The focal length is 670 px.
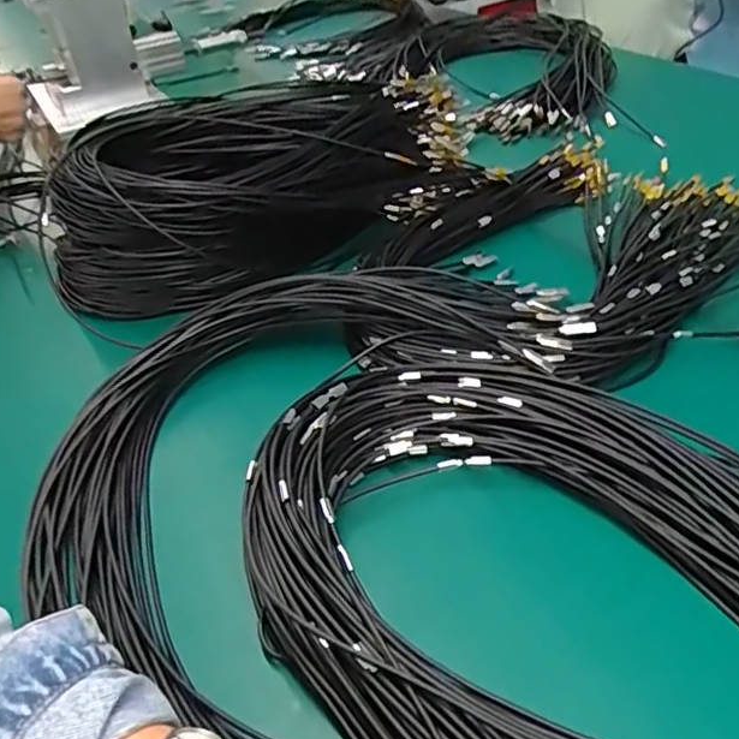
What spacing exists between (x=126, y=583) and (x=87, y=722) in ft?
0.477

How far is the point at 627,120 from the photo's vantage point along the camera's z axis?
98.2cm

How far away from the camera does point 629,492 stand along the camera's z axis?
44.4cm

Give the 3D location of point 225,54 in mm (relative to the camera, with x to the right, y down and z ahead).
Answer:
(-287, -626, 1337)

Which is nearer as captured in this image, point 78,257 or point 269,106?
point 78,257

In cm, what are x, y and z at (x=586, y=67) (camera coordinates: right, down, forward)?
(35.2, -48.8, 109.1)

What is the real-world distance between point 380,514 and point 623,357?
248 mm

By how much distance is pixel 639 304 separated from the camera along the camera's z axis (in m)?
0.597

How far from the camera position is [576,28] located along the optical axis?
3.968ft

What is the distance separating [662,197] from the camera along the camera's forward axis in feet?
2.508

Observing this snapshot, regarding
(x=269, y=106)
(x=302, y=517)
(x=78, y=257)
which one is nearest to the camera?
(x=302, y=517)

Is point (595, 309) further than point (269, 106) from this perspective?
No

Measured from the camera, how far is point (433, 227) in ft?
2.411

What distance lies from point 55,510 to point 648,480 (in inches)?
16.03

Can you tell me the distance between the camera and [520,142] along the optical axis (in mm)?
985

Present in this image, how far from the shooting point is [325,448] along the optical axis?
1.535 ft

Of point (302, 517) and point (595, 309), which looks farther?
point (595, 309)

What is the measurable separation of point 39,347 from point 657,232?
76.8 cm

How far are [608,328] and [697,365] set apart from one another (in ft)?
0.268

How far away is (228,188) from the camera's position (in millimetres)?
648

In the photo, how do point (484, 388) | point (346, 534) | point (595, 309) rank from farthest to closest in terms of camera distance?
point (595, 309), point (484, 388), point (346, 534)

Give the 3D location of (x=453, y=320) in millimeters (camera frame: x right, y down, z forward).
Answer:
(71, -42, 571)

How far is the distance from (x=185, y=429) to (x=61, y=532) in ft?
0.494
